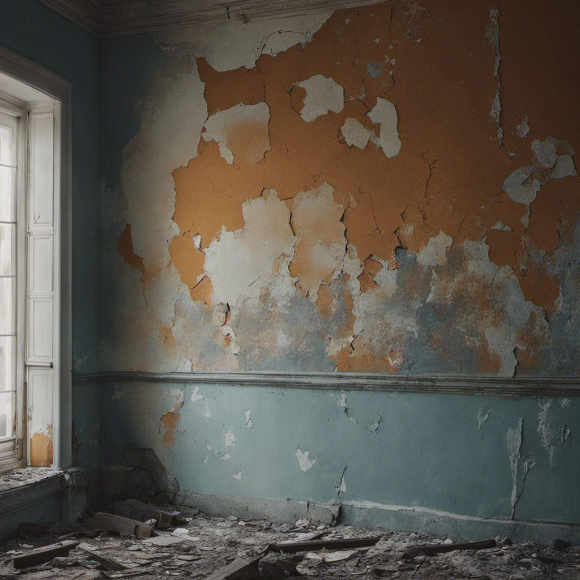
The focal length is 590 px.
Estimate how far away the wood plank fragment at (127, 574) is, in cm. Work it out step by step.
Edges: (99, 576), (148, 572)
Actual size ≈ 22.8 cm
Size in pixels = √((148 − 99)² + (576 − 572)²) = 49 px
Depth = focal length × actual size / size in pixels = 590 × 22.8 / 49 = 274.5 cm
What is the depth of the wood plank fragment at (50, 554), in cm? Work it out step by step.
Edges: (13, 562), (78, 544)
Actual size ≈ 32.5 cm
Size in pixels = √((78 − 13)² + (562 − 544)²) = 67 px
Depth = focal length × actual size / size in pixels = 590 × 32.5 / 67 = 286.2 cm
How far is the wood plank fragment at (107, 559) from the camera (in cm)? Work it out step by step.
Edges: (79, 543), (134, 567)
Actual size ≈ 28.9 cm
Size in pixels = √((134 − 79)² + (567 − 543)²) = 60 px
Depth = focal length × actual size / size in pixels = 590 × 28.9 / 60 = 284.2 cm
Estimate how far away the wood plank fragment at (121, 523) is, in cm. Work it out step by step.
Edges: (91, 518), (153, 534)
Actual size ≈ 36.6 cm
Size in pixels = √((153 − 91)² + (534 − 518)²) = 64 px
Depth = focal length × actual size / size in pixels = 590 × 36.6 / 64 = 337.4 cm
